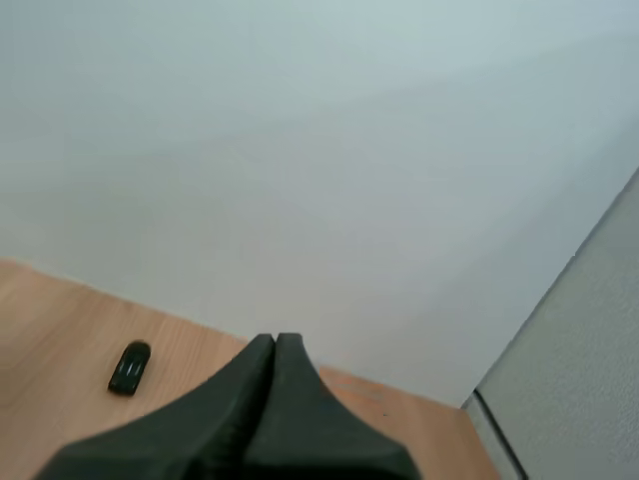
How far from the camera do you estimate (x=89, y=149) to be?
0.443 meters

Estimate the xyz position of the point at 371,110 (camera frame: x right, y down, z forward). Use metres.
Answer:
(0.057, -0.153, 0.442)

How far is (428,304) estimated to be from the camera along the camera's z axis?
0.552 metres

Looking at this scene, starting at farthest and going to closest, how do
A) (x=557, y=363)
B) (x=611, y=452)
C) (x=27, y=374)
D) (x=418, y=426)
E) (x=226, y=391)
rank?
1. (x=418, y=426)
2. (x=557, y=363)
3. (x=611, y=452)
4. (x=27, y=374)
5. (x=226, y=391)

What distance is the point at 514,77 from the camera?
437mm

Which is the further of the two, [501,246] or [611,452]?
[501,246]

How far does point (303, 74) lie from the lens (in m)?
0.424

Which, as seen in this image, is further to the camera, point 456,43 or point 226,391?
point 456,43

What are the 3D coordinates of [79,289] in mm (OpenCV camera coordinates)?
(-316, 59, 499)

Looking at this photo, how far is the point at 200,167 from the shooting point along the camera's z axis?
457mm

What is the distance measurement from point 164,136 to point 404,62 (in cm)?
28.3

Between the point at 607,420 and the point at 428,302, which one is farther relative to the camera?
the point at 428,302

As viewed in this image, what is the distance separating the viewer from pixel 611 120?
463 mm

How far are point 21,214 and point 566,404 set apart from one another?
2.346 feet

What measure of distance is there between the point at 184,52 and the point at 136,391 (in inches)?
14.27

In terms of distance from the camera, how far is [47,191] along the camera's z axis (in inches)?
18.11

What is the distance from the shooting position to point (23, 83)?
1.352 feet

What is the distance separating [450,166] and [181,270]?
36.9 cm

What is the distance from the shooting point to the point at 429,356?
589 mm

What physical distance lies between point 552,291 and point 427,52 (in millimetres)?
372

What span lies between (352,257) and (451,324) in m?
0.188

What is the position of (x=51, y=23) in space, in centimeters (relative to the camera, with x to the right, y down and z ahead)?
(-27.6, -22.5, 39.2)

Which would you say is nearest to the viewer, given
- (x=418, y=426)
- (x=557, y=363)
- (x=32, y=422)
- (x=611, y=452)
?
(x=32, y=422)
